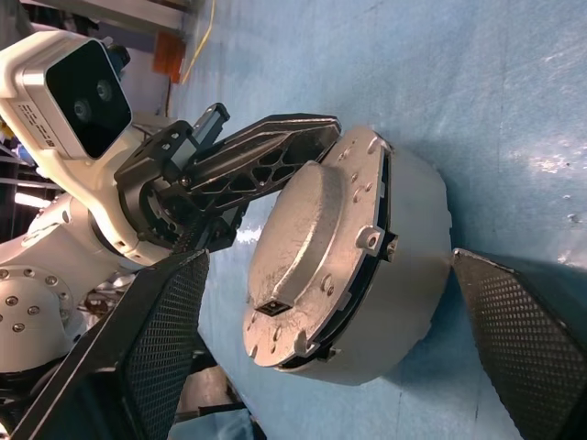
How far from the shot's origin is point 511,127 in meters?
0.109

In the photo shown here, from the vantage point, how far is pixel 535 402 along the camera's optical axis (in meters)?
0.068

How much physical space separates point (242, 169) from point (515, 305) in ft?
0.344

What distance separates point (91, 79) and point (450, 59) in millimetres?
146

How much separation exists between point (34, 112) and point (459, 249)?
0.159 meters

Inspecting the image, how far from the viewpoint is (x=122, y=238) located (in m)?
0.167

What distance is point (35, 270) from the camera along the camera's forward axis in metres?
0.193

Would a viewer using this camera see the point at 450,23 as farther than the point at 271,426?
No

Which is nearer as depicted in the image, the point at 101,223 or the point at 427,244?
the point at 427,244

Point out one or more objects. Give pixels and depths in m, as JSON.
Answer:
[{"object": "motor housing", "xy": [416, 267], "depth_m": 0.097}, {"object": "lid", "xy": [312, 238], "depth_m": 0.100}]

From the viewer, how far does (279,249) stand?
126 millimetres

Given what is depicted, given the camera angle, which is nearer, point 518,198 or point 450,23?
point 518,198

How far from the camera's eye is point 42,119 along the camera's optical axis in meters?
0.142

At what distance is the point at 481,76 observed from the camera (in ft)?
0.400

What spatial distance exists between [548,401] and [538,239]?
49mm

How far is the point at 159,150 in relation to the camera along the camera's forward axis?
0.523ft

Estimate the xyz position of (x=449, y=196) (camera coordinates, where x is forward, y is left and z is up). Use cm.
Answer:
(12.8, -5.7, 0.8)

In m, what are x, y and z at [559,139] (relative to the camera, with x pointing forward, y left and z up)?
(0.096, -0.073, 0.022)
